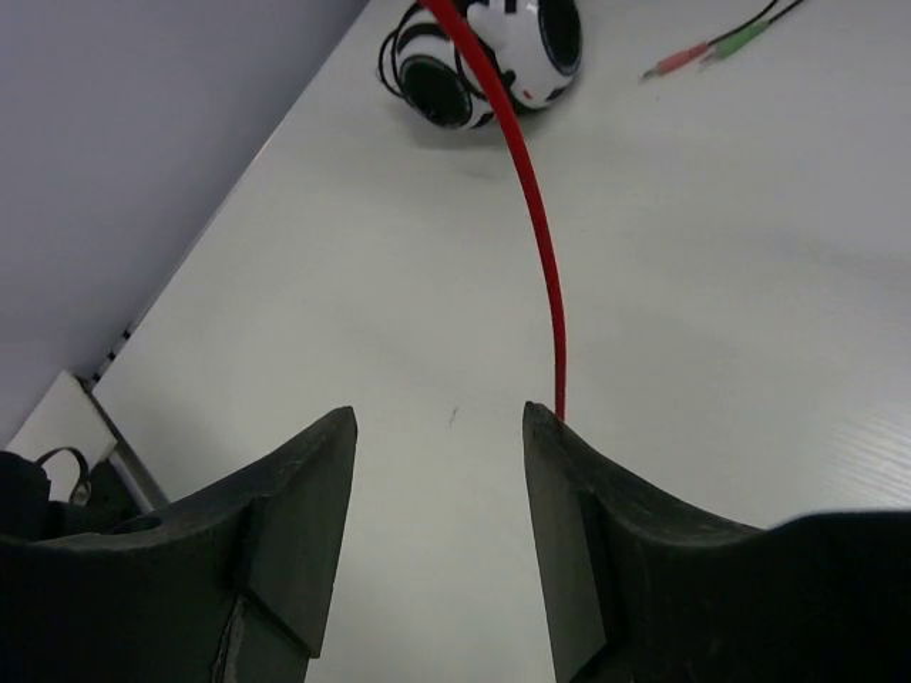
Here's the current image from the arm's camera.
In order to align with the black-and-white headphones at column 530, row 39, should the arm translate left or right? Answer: right
